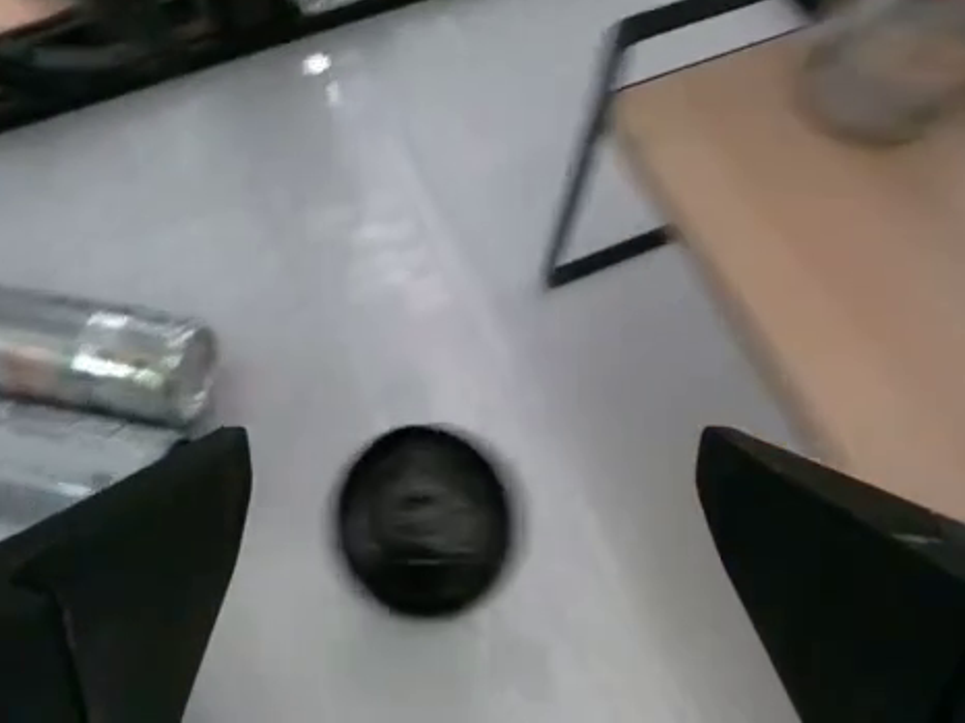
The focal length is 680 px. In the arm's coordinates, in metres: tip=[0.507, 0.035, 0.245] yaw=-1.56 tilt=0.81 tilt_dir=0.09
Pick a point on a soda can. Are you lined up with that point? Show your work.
Soda can: pixel (38, 346)
Spot straight below the gripper: (485, 549)
Gap right in the picture ≈ -0.213 m
Gap up in the picture ≈ 0.110 m
Picture right, in the arm's axes = (cos(yaw), sin(yaw)) = (cos(-1.56), sin(-1.56)) = (0.011, -1.000)
Picture up, in the arm's axes = (-sin(yaw), cos(yaw)) = (1.000, 0.011)
Move = gap right × picture right + gap up × picture up = -0.213 × (0.011, -1.000) + 0.110 × (1.000, 0.011) = (0.108, 0.214) m
Target = tip + move = (0.507, 0.035) + (0.108, 0.214) = (0.615, 0.249) m
Length of the move = √(0.108² + 0.214²) = 0.240 m
Lined up (within 0.02 m)? 0.240 ≥ 0.02, so no
